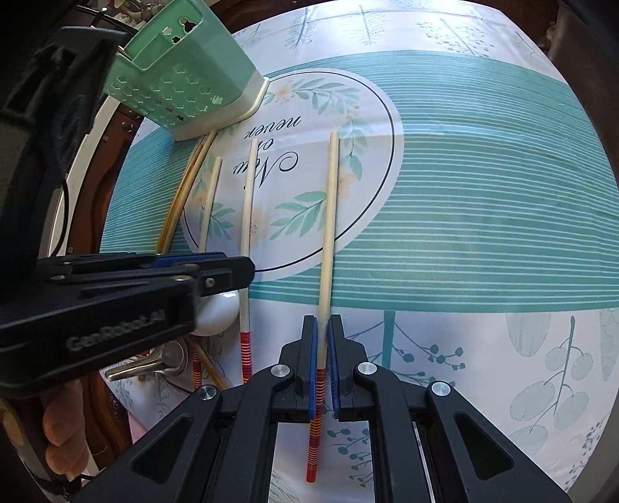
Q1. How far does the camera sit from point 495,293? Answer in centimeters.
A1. 12.1 centimeters

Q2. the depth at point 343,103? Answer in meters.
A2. 0.181 meters

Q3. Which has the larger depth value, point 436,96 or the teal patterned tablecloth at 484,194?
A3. point 436,96

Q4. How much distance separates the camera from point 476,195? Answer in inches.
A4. 5.3 inches

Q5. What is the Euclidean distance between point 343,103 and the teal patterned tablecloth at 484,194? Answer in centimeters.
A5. 14.4 centimeters

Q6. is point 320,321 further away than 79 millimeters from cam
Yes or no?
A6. yes

